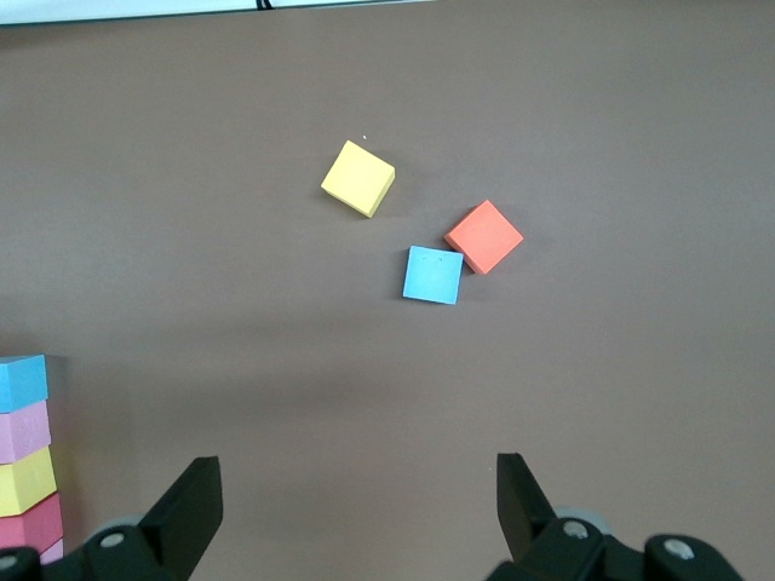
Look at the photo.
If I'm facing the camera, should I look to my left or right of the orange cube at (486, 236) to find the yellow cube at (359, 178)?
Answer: right
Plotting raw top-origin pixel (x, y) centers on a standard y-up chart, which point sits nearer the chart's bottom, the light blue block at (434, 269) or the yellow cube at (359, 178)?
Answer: the yellow cube
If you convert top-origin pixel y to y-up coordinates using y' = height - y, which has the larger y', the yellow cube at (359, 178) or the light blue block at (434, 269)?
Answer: the yellow cube
